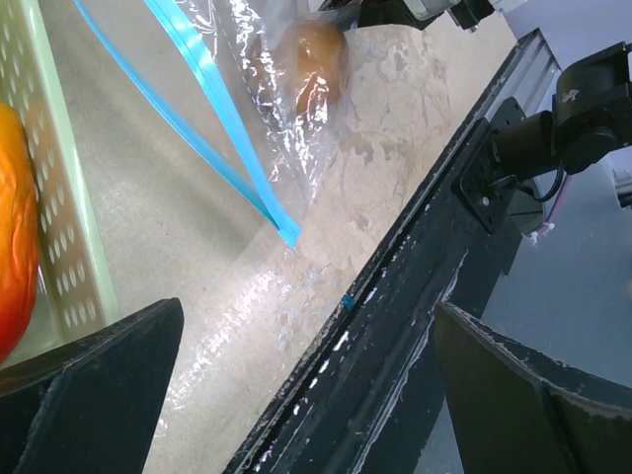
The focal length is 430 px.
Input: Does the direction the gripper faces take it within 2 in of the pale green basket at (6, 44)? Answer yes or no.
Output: No
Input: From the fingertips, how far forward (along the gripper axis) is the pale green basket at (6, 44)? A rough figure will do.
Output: 10 cm
